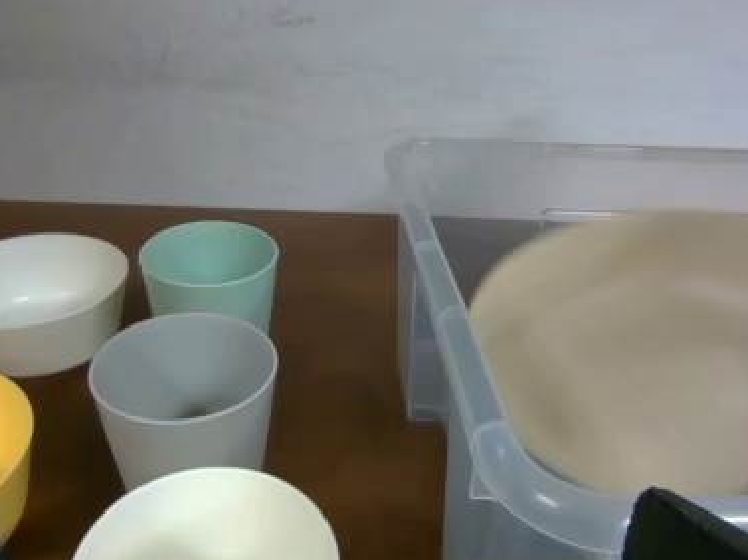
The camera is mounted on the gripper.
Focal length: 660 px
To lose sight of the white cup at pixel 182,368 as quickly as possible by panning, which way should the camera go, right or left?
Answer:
right
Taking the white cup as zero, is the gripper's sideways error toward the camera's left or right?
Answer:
right
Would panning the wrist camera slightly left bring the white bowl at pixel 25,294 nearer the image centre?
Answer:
yes
